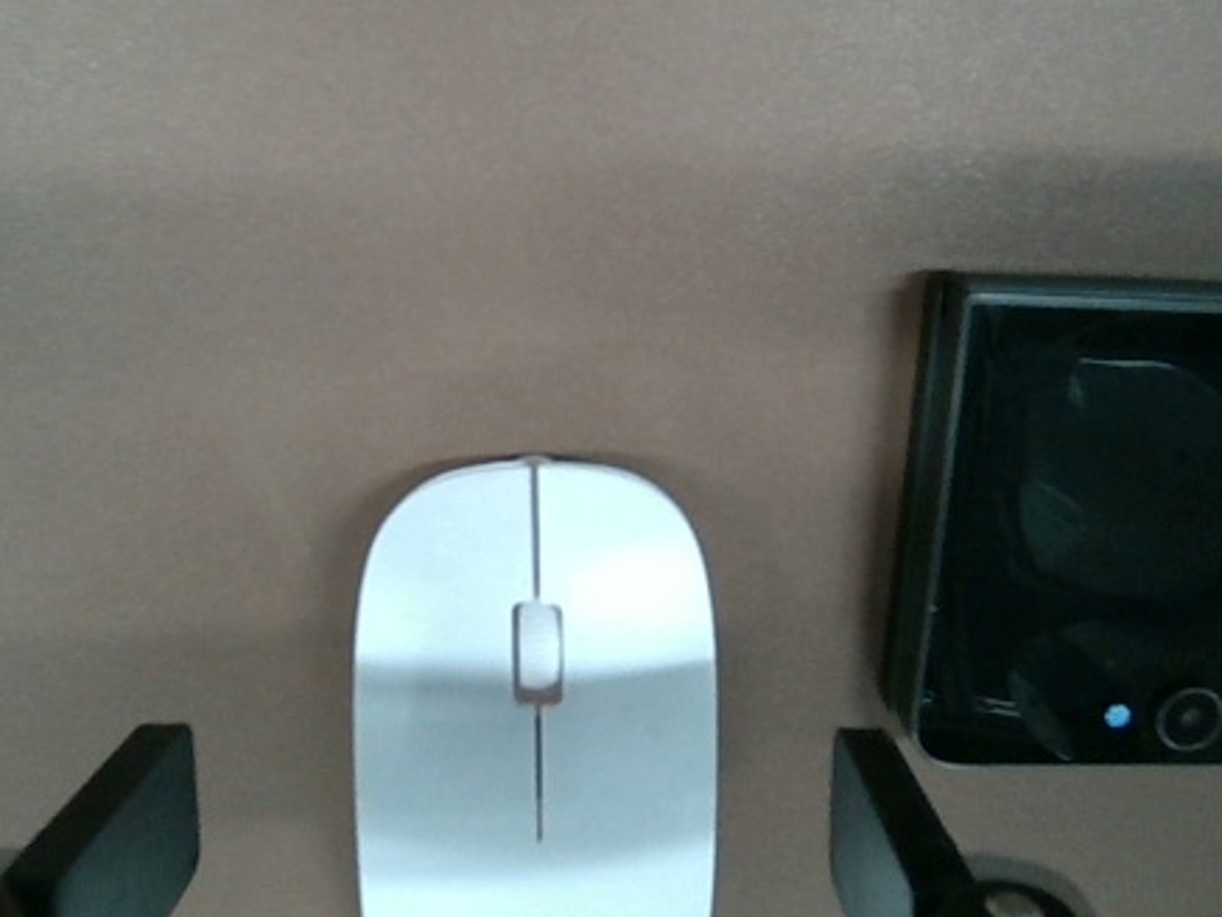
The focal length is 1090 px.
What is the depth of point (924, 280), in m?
0.179
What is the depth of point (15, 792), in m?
0.187
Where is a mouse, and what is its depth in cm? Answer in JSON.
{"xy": [532, 608], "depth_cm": 16.6}
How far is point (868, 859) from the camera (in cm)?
13.1
